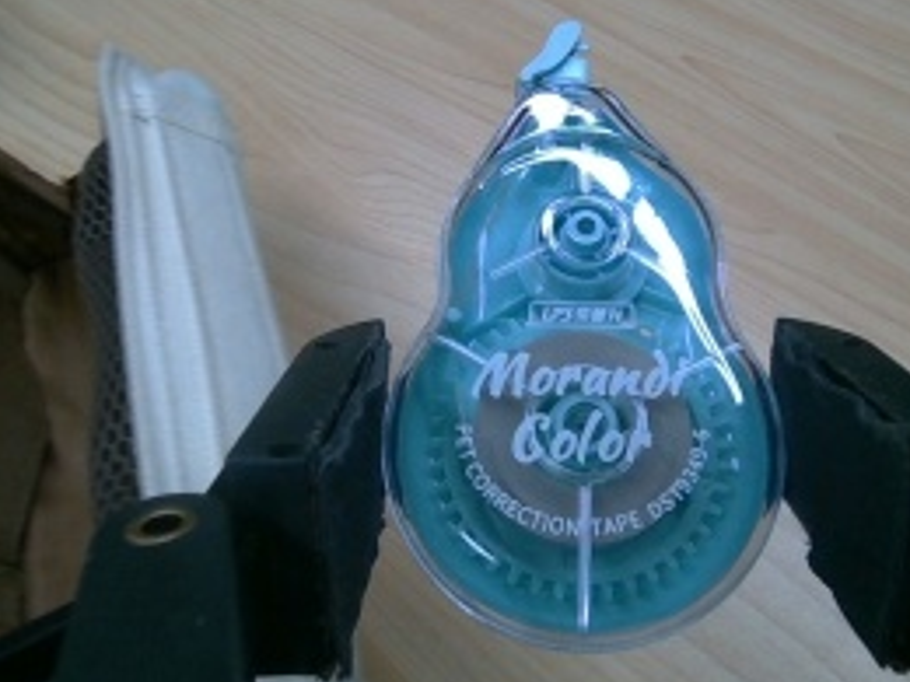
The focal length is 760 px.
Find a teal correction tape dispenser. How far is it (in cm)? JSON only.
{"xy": [582, 445], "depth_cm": 8.0}
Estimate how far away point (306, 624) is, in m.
0.069
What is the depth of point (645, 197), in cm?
9.3
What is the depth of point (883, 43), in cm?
34.0
